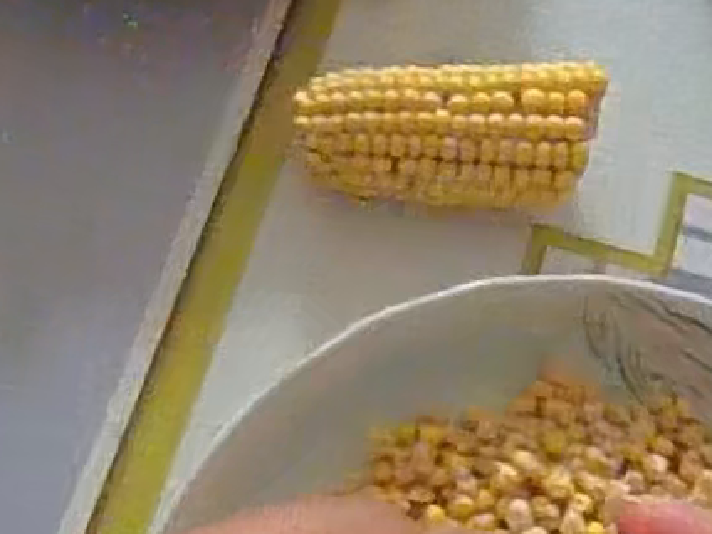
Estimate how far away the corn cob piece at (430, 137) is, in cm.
30.6
